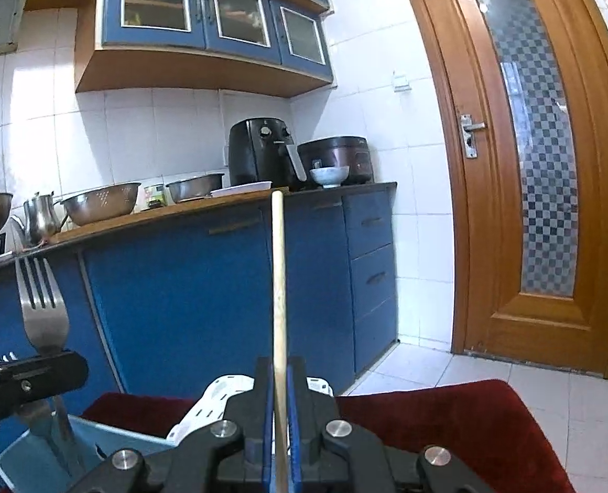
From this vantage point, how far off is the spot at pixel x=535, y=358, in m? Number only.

1.076

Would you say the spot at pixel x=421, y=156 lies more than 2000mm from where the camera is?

No.

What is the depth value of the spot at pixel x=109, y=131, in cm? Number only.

95.1

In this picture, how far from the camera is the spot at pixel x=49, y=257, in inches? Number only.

17.3

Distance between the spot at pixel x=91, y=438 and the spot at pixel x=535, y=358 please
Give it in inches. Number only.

60.2

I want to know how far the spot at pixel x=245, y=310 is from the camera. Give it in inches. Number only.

31.4

